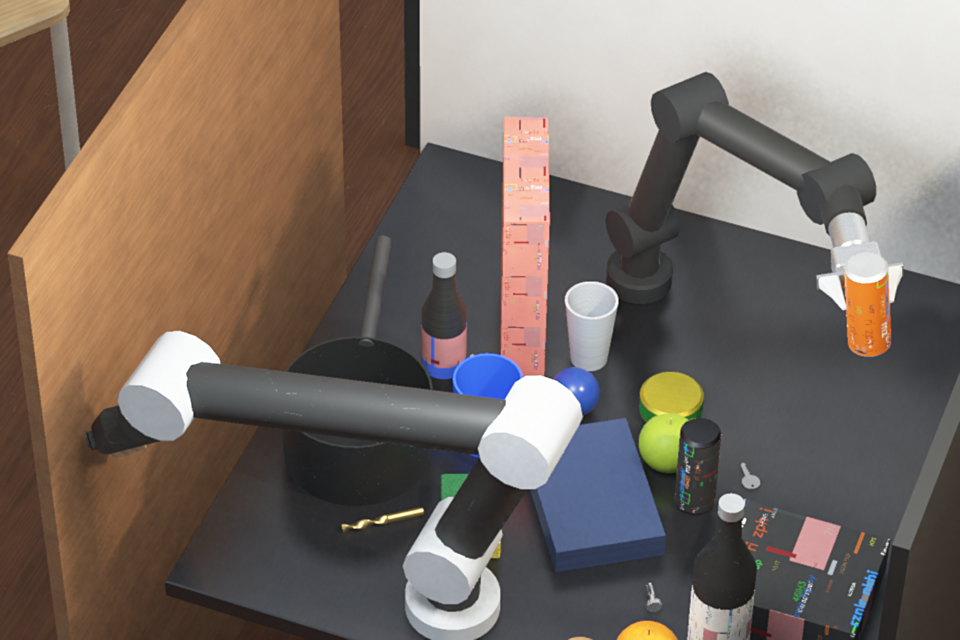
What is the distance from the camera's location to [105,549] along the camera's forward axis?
169.60 inches

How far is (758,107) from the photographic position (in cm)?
443.9

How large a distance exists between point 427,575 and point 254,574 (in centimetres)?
26.6

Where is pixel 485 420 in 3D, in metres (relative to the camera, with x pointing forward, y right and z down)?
(3.787, 0.006, 0.118)

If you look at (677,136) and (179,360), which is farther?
(677,136)

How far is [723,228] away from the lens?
459.6 centimetres

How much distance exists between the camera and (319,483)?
4.203m

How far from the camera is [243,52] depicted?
4304 mm

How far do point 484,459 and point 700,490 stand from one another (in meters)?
0.476

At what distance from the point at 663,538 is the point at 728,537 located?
300mm

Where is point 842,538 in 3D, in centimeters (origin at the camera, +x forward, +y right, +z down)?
(410.6, 46.0, 27.7)

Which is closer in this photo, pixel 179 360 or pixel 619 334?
pixel 179 360

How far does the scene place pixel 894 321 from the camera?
175.89 inches

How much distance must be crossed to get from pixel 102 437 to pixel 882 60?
114.9 cm

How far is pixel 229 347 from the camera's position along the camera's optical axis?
14.997ft

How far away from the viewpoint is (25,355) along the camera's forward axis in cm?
390.0

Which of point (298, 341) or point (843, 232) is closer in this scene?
point (843, 232)

